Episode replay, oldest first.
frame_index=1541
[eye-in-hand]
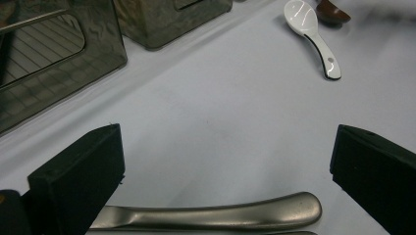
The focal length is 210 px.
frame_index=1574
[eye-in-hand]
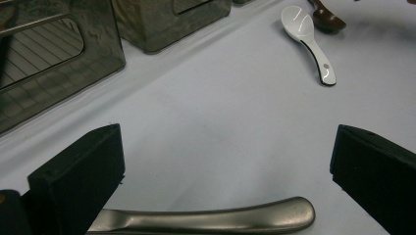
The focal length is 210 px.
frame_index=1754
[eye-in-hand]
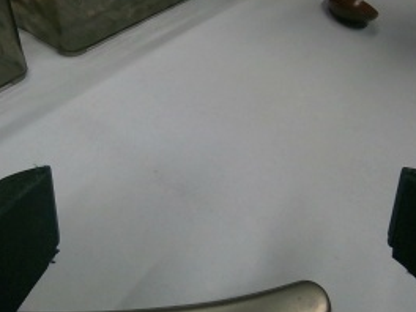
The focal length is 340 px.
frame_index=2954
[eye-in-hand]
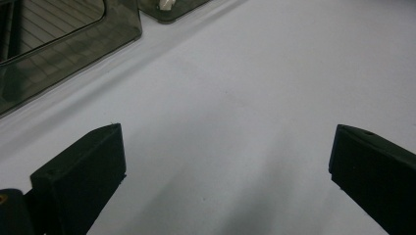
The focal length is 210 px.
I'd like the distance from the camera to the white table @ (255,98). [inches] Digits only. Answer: 6.7
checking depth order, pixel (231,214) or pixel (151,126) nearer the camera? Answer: pixel (231,214)
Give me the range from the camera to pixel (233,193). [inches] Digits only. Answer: 4.9
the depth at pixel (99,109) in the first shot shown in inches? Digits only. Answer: 6.6
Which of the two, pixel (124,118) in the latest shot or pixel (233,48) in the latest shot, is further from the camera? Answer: pixel (233,48) in the latest shot
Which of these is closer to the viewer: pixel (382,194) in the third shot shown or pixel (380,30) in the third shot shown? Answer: pixel (382,194) in the third shot shown
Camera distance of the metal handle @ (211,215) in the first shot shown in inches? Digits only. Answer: 4.7
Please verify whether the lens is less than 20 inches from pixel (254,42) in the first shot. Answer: Yep.
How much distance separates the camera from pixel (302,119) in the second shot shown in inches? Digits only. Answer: 7.2
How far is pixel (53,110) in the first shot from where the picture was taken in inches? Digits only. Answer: 6.4
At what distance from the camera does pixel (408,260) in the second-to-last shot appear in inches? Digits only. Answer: 3.2
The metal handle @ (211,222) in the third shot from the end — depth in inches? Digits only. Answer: 4.7
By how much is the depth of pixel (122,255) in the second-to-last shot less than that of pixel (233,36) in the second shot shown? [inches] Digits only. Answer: 5.0
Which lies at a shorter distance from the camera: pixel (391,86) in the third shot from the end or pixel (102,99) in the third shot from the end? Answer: pixel (102,99) in the third shot from the end
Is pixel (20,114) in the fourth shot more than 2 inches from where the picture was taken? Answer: Yep.
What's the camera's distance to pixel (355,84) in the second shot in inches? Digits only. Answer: 8.7
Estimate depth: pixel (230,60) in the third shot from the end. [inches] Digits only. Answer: 9.0
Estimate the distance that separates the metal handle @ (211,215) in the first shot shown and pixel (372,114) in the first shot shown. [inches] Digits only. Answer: 6.6
